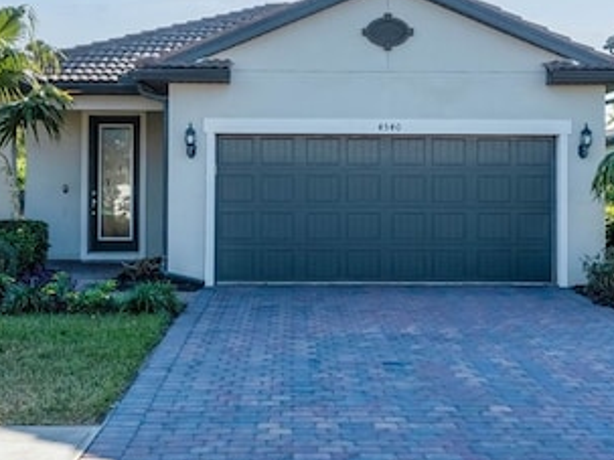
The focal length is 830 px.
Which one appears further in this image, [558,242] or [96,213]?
[96,213]

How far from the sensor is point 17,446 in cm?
566

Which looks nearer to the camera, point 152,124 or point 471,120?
point 471,120

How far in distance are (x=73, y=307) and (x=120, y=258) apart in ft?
16.5

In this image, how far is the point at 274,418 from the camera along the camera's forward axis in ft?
20.9

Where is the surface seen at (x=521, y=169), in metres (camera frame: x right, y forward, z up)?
(3.37, 12.89, 0.96)

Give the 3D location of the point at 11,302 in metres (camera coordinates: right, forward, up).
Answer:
(-3.71, 10.50, -0.90)

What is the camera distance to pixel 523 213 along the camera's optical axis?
12942 mm

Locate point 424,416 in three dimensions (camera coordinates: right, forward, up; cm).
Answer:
(90, 643, -142)

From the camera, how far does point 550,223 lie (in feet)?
42.4

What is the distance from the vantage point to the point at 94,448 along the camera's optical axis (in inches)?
223

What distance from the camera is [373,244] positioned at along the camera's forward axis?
12.9 m

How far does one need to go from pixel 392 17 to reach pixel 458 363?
6297 millimetres

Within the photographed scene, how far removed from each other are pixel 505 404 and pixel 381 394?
39.9 inches

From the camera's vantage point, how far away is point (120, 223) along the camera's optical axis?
15.5 m

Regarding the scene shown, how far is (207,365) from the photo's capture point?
800cm

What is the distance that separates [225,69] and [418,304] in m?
4.55

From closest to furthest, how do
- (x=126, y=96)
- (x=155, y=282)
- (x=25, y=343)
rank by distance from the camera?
(x=25, y=343), (x=155, y=282), (x=126, y=96)

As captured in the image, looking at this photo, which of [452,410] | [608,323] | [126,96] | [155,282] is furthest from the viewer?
[126,96]

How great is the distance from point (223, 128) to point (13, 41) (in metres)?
3.65

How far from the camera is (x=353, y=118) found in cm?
1267

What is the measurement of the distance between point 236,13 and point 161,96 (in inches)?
197

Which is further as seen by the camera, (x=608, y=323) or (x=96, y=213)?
(x=96, y=213)
